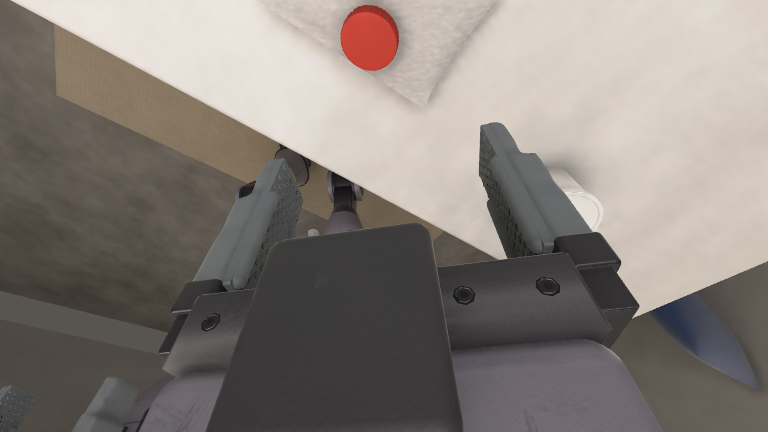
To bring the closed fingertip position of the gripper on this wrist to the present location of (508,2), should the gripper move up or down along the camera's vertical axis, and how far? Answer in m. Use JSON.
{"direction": "up", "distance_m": 0.206}

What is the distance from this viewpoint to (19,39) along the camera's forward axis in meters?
1.10

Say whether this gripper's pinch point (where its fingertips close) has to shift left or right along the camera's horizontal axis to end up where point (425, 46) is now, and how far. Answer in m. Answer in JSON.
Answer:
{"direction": "right", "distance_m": 0.045}

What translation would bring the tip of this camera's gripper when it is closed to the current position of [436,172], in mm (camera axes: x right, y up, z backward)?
(82, 42, -323)

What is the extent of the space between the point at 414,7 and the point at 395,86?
0.283 ft

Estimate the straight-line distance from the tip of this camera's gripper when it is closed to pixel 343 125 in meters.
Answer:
0.29

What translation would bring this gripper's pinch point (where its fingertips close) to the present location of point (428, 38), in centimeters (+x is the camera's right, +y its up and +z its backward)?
(4.8, 16.5, -17.3)

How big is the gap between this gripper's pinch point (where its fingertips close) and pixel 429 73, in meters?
0.25

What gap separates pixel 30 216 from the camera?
5.488 feet

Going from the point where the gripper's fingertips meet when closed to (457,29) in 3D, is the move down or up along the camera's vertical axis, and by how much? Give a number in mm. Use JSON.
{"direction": "up", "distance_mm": 173}

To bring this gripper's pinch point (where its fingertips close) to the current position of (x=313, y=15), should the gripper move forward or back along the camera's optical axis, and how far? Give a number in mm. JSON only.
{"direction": "forward", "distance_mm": 163}

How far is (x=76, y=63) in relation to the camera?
1.15 m

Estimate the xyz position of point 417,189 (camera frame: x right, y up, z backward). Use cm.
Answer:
(5.5, 4.3, -50.2)

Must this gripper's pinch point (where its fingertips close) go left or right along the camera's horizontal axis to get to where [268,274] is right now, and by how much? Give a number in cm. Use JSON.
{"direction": "left", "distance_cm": 2.0}

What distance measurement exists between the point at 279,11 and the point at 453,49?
192mm

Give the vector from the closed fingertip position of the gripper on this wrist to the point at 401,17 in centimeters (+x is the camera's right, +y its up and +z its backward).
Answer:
(1.8, 17.7, -15.7)

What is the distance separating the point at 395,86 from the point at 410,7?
0.281ft

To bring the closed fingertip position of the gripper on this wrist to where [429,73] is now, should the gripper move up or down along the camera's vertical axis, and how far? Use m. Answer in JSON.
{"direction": "up", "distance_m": 0.141}

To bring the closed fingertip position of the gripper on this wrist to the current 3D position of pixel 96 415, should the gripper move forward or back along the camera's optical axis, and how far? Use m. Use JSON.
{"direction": "forward", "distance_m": 0.079}

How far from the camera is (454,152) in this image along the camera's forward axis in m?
0.46
